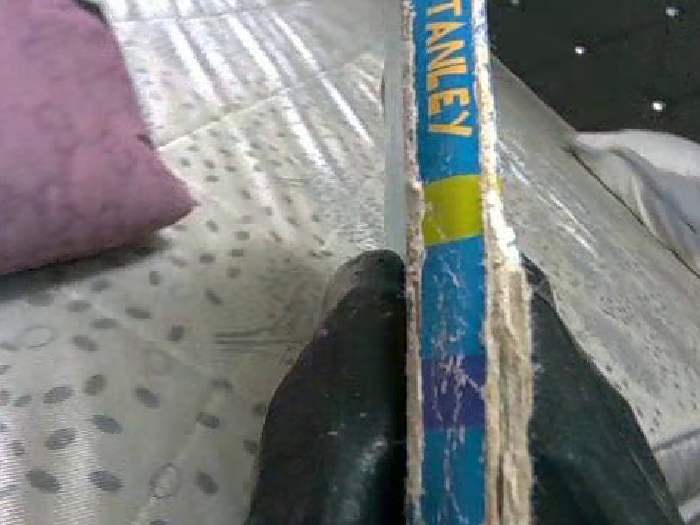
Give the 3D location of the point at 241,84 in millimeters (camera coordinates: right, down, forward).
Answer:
(-76, -125, 421)

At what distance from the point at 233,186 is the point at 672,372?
423 mm

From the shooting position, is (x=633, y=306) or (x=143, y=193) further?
(x=633, y=306)

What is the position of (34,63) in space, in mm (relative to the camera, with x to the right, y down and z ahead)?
(-108, -68, 209)

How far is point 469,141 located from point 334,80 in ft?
1.687

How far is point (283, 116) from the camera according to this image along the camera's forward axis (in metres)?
0.422

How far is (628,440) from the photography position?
0.064 metres

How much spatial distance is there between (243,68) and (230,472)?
0.339m

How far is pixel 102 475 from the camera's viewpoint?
16.2 cm

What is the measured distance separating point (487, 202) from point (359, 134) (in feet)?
1.410

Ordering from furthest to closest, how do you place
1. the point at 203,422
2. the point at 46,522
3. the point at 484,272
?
1. the point at 203,422
2. the point at 46,522
3. the point at 484,272

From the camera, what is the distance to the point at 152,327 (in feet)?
0.677

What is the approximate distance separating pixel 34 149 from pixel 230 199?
4.86 inches

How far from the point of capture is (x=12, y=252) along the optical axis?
172 mm

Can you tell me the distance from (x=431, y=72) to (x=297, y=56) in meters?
0.506

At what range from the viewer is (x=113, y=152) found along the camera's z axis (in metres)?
0.206

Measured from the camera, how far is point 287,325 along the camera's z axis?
246 millimetres

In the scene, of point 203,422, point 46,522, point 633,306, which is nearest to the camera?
point 46,522

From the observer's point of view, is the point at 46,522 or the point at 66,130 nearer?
the point at 46,522

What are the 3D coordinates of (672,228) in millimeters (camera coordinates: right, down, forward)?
(567, -59, 1007)

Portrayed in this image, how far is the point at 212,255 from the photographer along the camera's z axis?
0.252 m

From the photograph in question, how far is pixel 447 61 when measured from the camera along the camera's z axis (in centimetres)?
7.2

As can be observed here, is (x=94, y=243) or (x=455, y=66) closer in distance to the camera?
(x=455, y=66)
